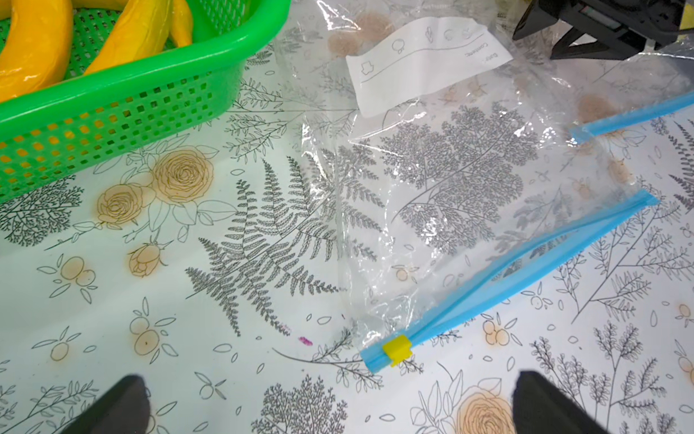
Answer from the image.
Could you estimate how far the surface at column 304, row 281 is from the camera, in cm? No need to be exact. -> Somewhere near 24 cm.
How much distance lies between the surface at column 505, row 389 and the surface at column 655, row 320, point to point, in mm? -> It comes to 129 mm.
